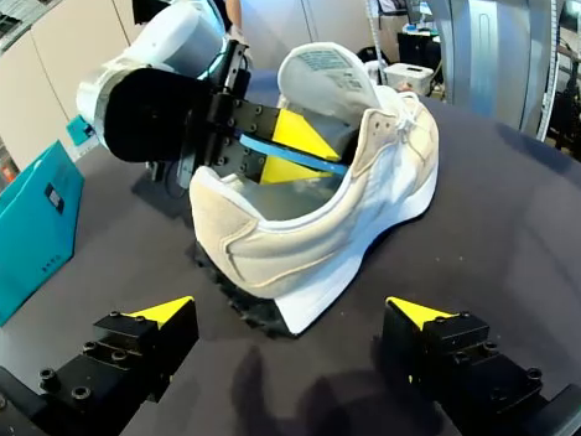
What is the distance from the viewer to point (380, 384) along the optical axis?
0.140 metres

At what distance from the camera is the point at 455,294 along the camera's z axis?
0.548ft

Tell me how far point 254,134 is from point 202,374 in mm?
183

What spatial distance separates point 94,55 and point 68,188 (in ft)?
6.085

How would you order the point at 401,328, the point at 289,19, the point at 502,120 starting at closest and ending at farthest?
1. the point at 401,328
2. the point at 502,120
3. the point at 289,19

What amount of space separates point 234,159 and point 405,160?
0.135 metres

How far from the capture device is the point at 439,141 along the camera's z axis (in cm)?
29.5

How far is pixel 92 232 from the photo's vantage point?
348mm

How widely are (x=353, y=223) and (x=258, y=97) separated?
0.489 metres

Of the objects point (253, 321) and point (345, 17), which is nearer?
point (253, 321)

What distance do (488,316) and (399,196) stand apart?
122 mm

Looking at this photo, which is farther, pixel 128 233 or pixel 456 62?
pixel 456 62

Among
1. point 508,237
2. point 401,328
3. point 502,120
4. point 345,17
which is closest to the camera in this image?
point 401,328

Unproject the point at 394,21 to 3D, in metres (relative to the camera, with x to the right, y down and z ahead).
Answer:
(1.116, -2.070, 2.045)

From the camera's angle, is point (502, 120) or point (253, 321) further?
point (502, 120)

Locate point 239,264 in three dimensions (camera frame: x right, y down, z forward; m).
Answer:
(-0.029, 0.027, 0.149)

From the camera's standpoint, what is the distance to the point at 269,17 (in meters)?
1.793

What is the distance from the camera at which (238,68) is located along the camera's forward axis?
6.76 inches

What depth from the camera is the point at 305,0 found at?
180.2cm

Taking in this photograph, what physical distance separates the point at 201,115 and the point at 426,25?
282.7 cm

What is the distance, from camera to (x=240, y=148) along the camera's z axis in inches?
6.72

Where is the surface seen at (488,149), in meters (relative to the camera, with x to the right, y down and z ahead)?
(0.259, -0.085, 0.261)

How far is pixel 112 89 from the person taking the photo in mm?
120
